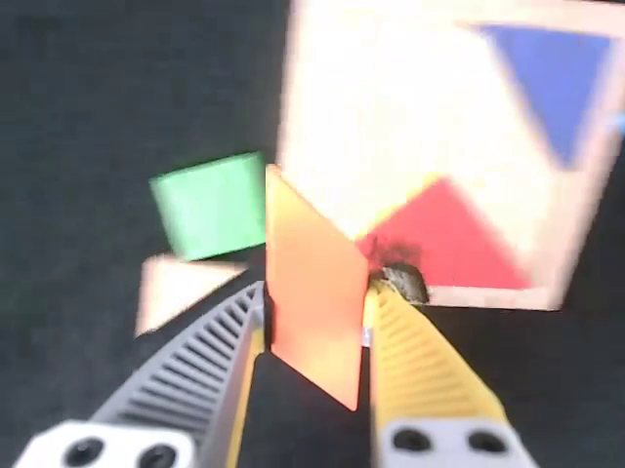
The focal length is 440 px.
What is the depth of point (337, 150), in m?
0.168
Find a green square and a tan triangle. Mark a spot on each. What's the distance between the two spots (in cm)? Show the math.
Green square: at (210, 205), depth ≈ 16.9 cm
Tan triangle: at (177, 287), depth ≈ 18.2 cm
Difference in the image plane ≈ 3.7 cm
Depth difference = 18.2 − 16.9 = 1.3 cm
Total distance = √(difference in the image plane² + depth difference²) = √(3.7² + 1.3²) = 3.9 cm
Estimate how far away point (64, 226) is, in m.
0.179
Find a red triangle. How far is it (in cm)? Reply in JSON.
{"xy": [451, 237], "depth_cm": 18.0}
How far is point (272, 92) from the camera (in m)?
0.163
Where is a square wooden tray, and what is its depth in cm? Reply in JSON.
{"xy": [312, 88], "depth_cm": 15.9}
